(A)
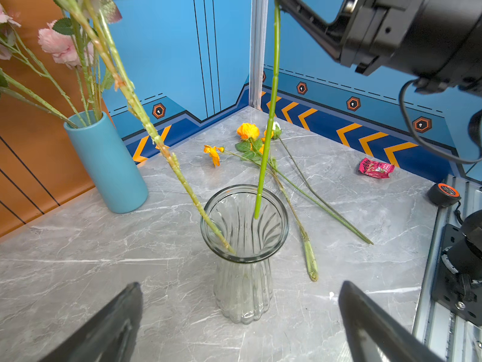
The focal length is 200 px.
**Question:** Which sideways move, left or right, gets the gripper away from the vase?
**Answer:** Right

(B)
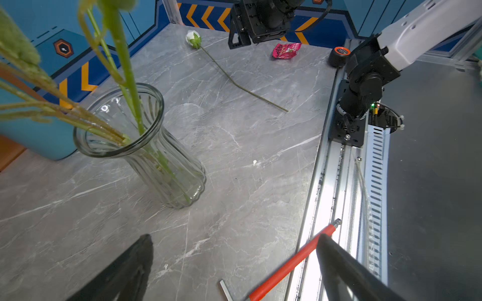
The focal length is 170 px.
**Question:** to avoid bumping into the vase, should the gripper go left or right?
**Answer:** Right

